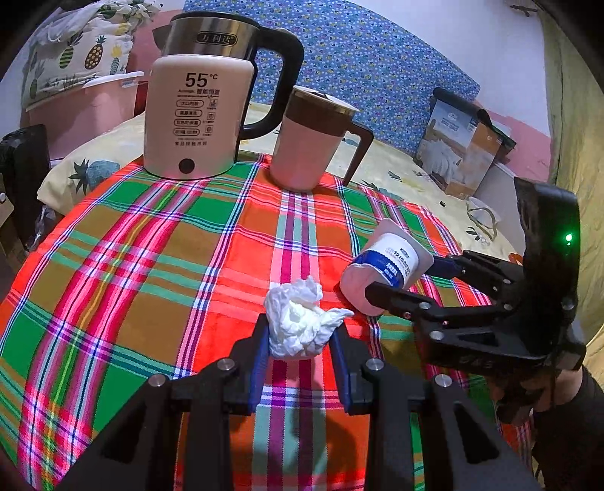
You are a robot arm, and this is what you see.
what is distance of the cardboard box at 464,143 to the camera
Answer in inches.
It's roughly 35.5 inches from the lens.
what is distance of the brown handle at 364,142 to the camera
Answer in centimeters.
27.4 centimeters or so.
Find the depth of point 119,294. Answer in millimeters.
128 millimeters or so.
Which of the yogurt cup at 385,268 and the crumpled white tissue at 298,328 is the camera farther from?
The yogurt cup is the more distant one.
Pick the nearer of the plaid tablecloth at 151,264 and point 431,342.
Pretty sure it's point 431,342.
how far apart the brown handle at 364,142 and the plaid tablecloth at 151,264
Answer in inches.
Somewhere around 11.2 inches.
